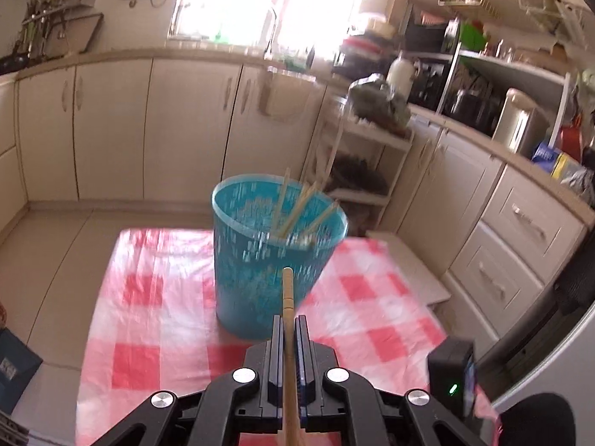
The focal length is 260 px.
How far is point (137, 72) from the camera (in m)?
0.73
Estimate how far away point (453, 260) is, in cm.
81.1
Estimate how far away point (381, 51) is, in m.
1.06
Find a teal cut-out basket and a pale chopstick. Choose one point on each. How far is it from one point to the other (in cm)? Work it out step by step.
Teal cut-out basket: pixel (251, 259), depth ≈ 22.6 cm
Pale chopstick: pixel (285, 184), depth ≈ 30.2 cm
Gap in the image plane ≈ 9.2 cm
Depth gap = 30.2 − 22.6 = 7.6 cm
Total distance = √(gap in the image plane² + depth gap²) = √(9.2² + 7.6²) = 11.9 cm
